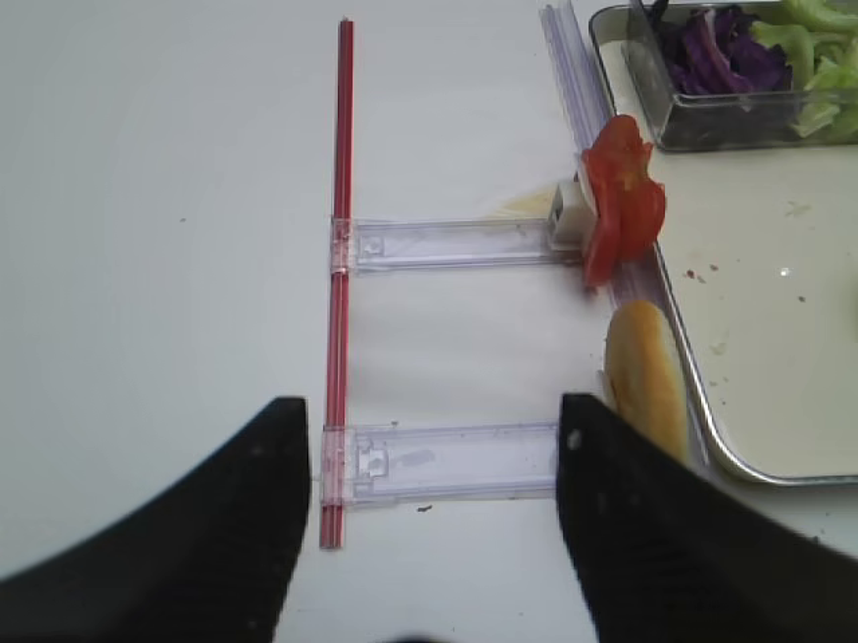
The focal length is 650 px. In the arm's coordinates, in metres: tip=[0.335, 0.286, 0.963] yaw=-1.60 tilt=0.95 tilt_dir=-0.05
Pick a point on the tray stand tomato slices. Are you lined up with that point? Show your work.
Tray stand tomato slices: at (620, 201)
Where the gripper would land if it went straight down: (418, 607)
Offset right in the picture: about 0.112 m
Offset up in the picture: about 0.196 m
Picture right, in the arm's axes = (cos(yaw), sin(yaw)) = (cos(-1.60), sin(-1.60)) = (-0.029, -1.000)
Picture up, in the arm's axes = (-sin(yaw), cos(yaw)) = (1.000, -0.029)
Move = offset right * picture right + offset up * picture up = 0.112 * (-0.029, -1.000) + 0.196 * (1.000, -0.029) = (0.193, -0.118) m
Goal = tip + move = (0.335, 0.286) + (0.193, -0.118) = (0.528, 0.168) m
Length of the move = sqrt(0.193^2 + (-0.118)^2) = 0.226 m
Lined up (within 0.02 m)? 0.226 >= 0.02, so no
